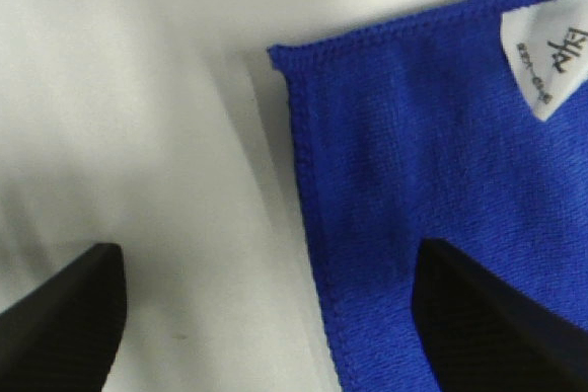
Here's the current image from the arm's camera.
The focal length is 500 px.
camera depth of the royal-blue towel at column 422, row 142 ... 132 millimetres.
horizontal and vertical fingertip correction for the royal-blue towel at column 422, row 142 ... 41 millimetres right, 27 millimetres up.
